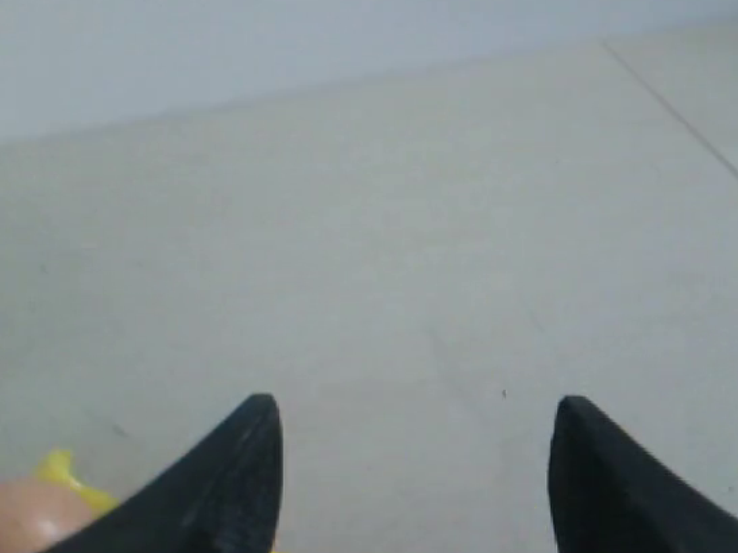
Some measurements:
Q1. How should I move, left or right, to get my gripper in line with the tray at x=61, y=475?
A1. Left.

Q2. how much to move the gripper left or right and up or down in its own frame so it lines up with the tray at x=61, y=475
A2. 13.5 centimetres left, 9.0 centimetres down.

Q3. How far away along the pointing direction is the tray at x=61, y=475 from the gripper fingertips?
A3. 10.9 centimetres.

